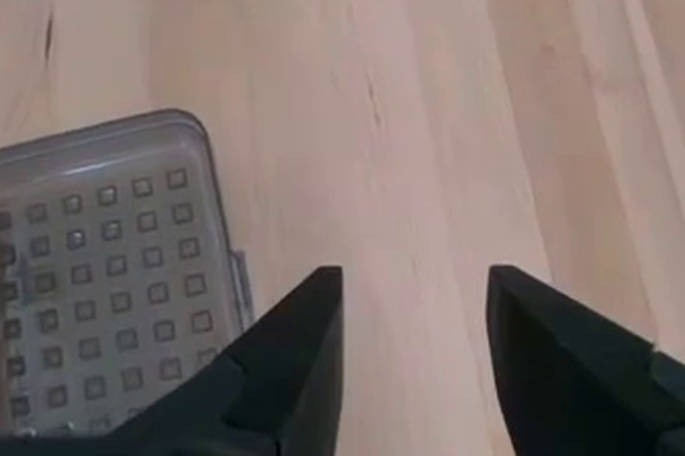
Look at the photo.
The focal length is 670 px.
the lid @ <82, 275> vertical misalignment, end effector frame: Down 8.7cm.
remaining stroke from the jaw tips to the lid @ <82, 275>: 17.6cm.
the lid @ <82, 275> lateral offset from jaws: Left 13.5cm.
